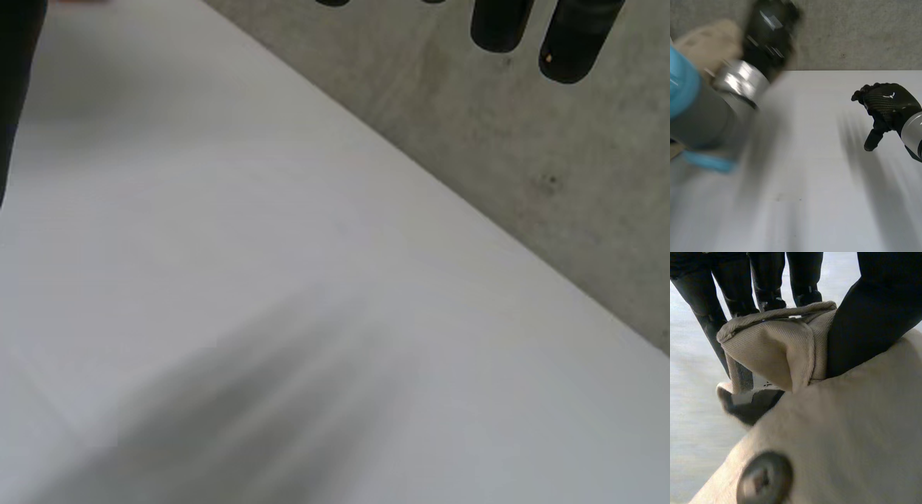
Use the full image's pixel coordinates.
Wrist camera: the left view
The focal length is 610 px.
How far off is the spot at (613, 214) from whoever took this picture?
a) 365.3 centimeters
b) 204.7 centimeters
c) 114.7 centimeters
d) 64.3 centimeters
d
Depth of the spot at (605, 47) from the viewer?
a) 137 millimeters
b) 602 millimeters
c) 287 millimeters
b
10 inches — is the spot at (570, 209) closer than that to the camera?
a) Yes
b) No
b
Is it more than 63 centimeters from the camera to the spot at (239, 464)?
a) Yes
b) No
b
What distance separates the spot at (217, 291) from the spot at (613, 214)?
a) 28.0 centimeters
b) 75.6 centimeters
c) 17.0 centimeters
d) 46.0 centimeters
d
